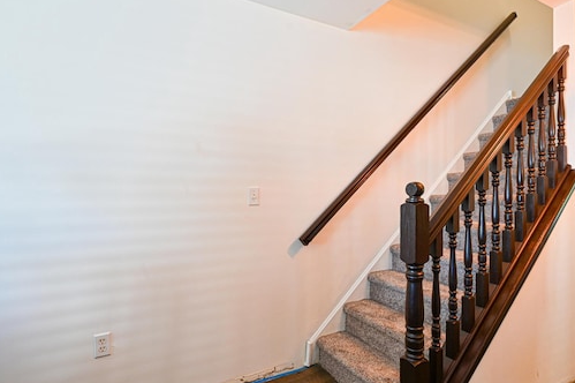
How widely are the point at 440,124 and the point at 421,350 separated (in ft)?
6.52

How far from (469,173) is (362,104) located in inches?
42.4

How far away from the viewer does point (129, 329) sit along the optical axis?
1685 mm

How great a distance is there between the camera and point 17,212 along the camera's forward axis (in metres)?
1.51

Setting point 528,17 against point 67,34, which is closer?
point 67,34

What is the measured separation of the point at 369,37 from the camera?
2259 mm

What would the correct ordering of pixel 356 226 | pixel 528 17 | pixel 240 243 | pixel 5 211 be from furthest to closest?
1. pixel 528 17
2. pixel 356 226
3. pixel 240 243
4. pixel 5 211

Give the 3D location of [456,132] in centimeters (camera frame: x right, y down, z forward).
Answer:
(149, -52, 275)

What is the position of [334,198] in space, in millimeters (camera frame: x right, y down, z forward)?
(319, 49, 2133)

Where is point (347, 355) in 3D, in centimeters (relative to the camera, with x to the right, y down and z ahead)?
(35, 94, 184)

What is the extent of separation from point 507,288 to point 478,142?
1.81 m

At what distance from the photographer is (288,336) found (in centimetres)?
201

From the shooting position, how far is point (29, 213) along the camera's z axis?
1529 millimetres

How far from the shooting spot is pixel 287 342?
2011 millimetres

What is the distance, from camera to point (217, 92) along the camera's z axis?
6.03 feet

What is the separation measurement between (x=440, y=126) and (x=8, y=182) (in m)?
2.76

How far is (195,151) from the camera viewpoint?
5.90 ft

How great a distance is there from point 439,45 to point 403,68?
48 centimetres

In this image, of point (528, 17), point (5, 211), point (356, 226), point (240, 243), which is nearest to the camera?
point (5, 211)

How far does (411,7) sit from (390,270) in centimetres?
200

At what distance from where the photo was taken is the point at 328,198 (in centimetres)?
212

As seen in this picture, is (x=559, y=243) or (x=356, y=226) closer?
(x=559, y=243)

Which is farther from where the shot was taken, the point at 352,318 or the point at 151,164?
the point at 352,318
